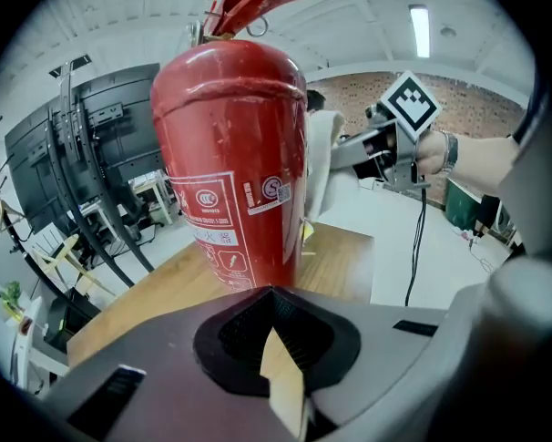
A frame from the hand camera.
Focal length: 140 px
Can you tell me whether the spot at [196, 296] or the spot at [189, 155] is closer to the camera?
Pretty sure it's the spot at [189, 155].
Is the gap between the camera and the spot at [221, 271] smaller than 0.2 m? Reply YES or NO.
YES
Estimate the distance from the camera to the spot at [219, 237]. (Unit: m) No need to be exact.
It's 0.09 m away.
Is it the case that the spot at [243, 204] is closer to the camera than the spot at [232, 251]? Reply YES or NO.
YES
Q: distance between the spot at [221, 271] and the spot at [232, 251]? (Unit: m) No need to be exact.
approx 0.04 m
Checking: how far is the spot at [248, 279] from my camera right now? (Unit: m) No need to be exact.
0.13 m, roughly.
Distance of the spot at [219, 237] relative to the spot at [189, 155]? (Unit: m) No need to be exact.
About 0.06 m apart.
